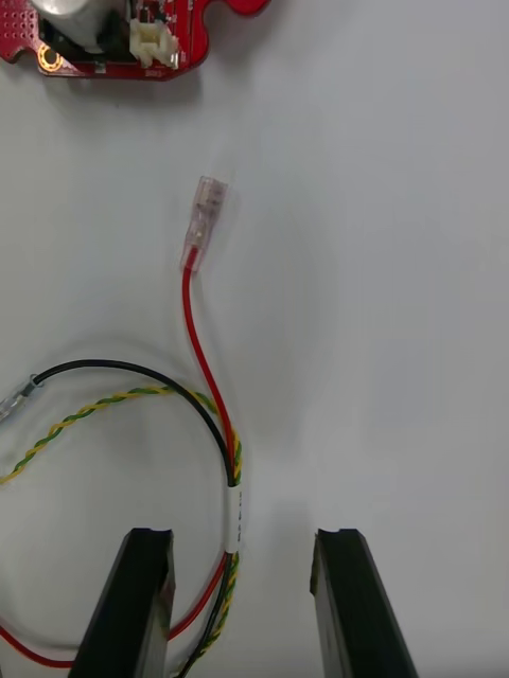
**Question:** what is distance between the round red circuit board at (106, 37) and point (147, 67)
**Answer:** 1.0 centimetres.

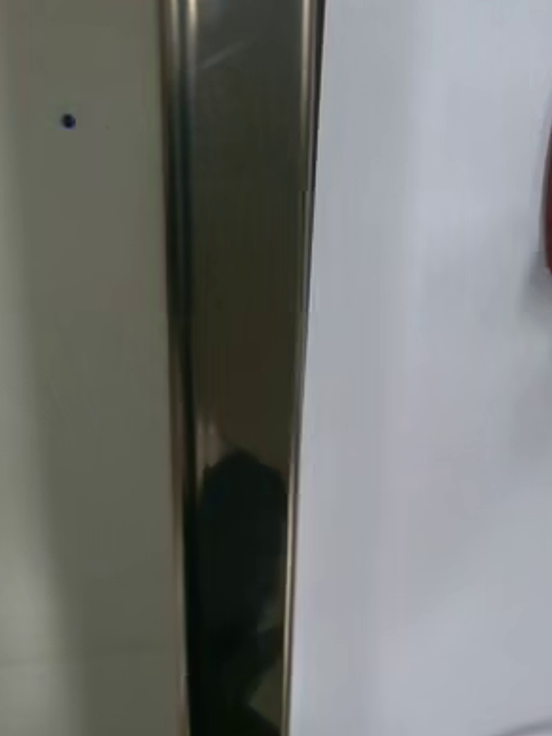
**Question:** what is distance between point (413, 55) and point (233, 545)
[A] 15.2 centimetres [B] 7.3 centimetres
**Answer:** [B]

